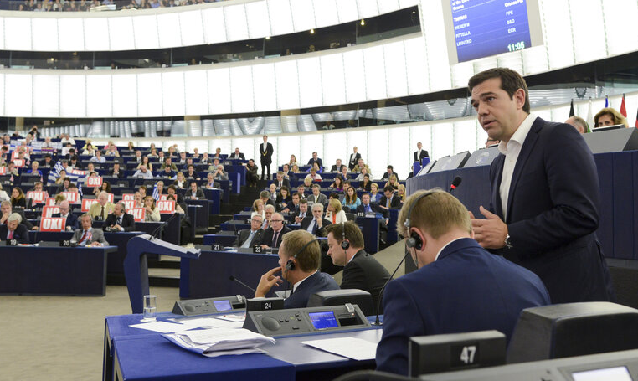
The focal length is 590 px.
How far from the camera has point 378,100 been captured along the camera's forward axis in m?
18.8

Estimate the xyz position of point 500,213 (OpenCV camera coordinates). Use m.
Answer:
(0.66, 0.09, 2.18)

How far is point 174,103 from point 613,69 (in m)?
15.4

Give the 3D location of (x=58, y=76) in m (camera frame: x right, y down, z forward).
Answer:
(-10.11, -4.41, 22.93)

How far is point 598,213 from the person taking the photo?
1869 mm

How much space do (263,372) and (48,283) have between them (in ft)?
23.4

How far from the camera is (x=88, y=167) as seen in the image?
14.1 metres

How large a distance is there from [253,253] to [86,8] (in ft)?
63.9

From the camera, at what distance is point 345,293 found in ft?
9.01

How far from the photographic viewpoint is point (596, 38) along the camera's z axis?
12.3m

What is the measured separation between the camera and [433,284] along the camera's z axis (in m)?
1.45

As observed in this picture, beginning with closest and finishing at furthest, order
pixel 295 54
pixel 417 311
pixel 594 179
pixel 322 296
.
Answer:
pixel 417 311 → pixel 594 179 → pixel 322 296 → pixel 295 54

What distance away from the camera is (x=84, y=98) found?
2302 centimetres

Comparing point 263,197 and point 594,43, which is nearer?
point 263,197

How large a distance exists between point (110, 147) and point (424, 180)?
1204cm

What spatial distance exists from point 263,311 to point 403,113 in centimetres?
1627

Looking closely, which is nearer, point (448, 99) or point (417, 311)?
point (417, 311)

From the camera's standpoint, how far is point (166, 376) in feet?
5.50

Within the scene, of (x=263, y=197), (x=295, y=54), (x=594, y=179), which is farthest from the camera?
(x=295, y=54)

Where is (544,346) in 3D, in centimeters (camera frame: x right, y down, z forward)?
(38, 26, 102)

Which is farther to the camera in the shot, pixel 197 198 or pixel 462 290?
pixel 197 198

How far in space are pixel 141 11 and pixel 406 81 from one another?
37.0 feet

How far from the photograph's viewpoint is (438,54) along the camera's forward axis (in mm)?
16825
